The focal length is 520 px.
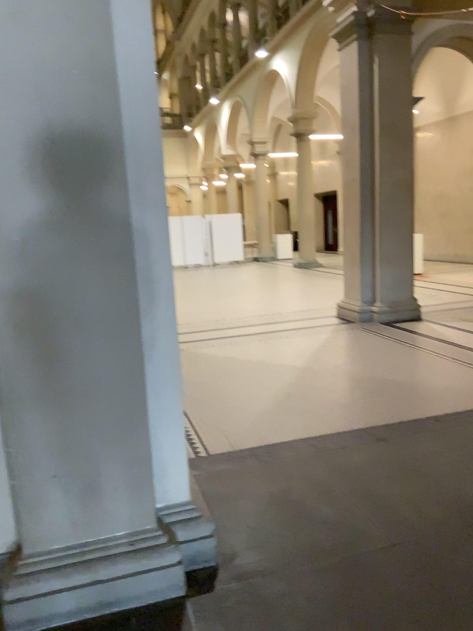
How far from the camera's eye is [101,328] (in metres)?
2.08

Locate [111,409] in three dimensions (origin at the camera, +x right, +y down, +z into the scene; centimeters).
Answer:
(-51, 41, 214)

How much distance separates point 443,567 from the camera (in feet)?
7.56

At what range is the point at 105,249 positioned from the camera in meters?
2.05

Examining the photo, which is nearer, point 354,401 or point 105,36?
point 105,36

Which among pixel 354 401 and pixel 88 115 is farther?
pixel 354 401

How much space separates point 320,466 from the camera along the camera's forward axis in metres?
3.31

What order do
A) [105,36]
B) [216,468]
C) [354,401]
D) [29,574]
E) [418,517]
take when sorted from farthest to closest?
[354,401]
[216,468]
[418,517]
[29,574]
[105,36]

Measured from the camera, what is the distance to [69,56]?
1.91 meters

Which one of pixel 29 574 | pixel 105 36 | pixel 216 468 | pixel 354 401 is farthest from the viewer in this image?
pixel 354 401

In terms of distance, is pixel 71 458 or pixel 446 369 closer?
pixel 71 458

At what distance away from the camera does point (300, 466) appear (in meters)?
3.32

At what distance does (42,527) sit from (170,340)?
93 centimetres

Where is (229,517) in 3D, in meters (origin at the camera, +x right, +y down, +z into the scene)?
(-0.03, 1.11, 2.78)

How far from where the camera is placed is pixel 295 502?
9.48ft

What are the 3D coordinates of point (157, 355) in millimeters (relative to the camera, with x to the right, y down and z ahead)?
(-344, 205, 2320)

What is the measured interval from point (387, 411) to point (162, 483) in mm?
2312

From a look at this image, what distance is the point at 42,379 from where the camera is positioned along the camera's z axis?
80.4 inches

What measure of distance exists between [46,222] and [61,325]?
40 centimetres

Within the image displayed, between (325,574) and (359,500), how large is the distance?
25.5 inches

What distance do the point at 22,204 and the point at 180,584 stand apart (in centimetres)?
168

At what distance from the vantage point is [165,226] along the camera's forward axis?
7.40 feet

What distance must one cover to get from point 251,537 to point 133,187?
5.79ft
